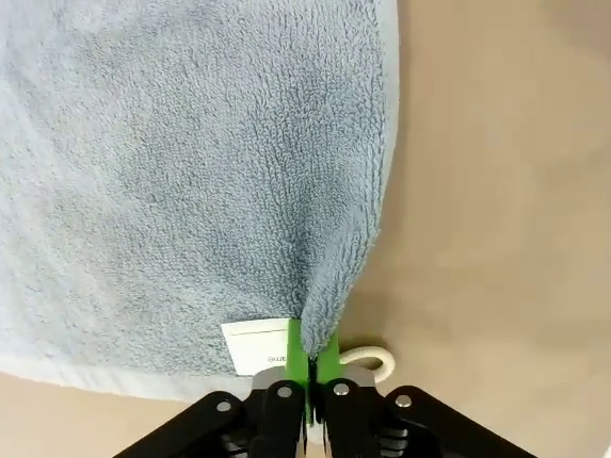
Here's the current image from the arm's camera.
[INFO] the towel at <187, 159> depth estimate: 14.0 cm
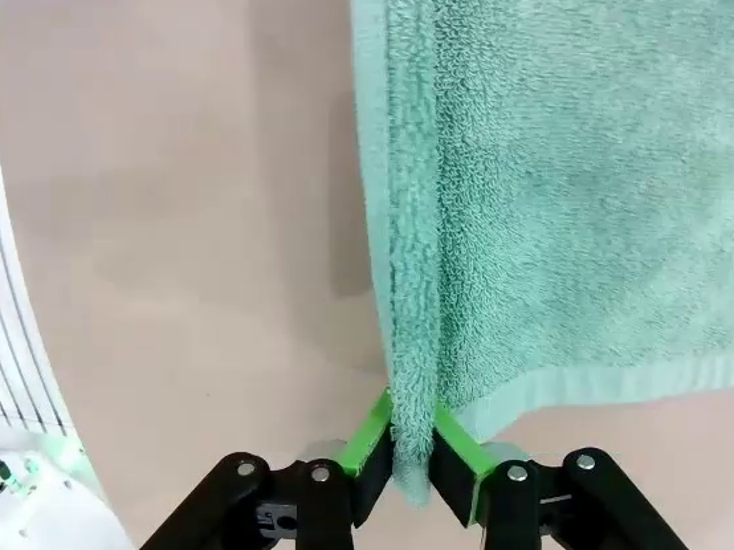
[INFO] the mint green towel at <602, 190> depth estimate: 13.2 cm
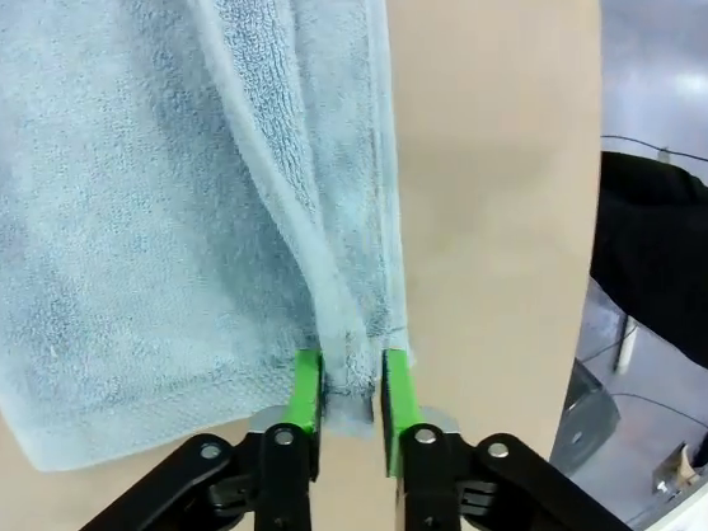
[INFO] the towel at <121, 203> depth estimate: 12.7 cm
